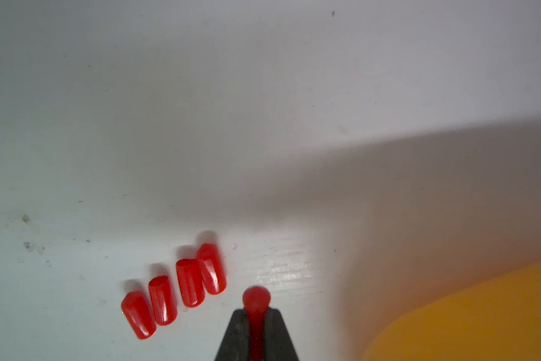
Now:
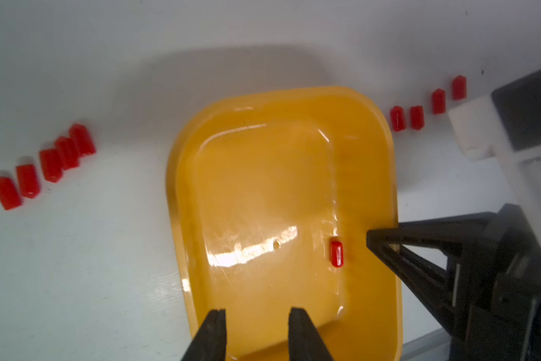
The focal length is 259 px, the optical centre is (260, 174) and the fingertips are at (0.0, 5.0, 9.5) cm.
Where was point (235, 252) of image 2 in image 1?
out of view
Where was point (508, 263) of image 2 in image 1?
out of view
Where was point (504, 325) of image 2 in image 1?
out of view
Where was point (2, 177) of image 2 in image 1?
[135, 292]
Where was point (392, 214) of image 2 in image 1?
out of view
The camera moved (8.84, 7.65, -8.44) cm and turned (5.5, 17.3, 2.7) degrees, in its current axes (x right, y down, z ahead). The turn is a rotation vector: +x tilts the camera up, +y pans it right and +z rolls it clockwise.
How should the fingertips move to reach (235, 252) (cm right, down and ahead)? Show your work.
Same point in image 1: out of view, so can't triangulate
Depth ≈ 23.9 cm
Right of the camera ≈ -2.3 cm
Down from the camera ≈ 6.7 cm
Offset = (right, down, depth) - fingertips = (-2.3, 6.7, 23.9) - (0.0, 5.0, 9.5) = (-2.3, 1.7, 14.4) cm
If I closed now, would that point be between the fingertips? no
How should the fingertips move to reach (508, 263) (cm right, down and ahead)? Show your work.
Same point in image 1: out of view, so can't triangulate
Depth ≈ 14.4 cm
Right of the camera ≈ 13.8 cm
Down from the camera ≈ 4.7 cm
Offset = (right, down, depth) - fingertips = (13.8, 4.7, 14.4) - (0.0, 5.0, 9.5) = (13.8, -0.3, 4.9) cm
If I closed now, would that point be between the fingertips? no
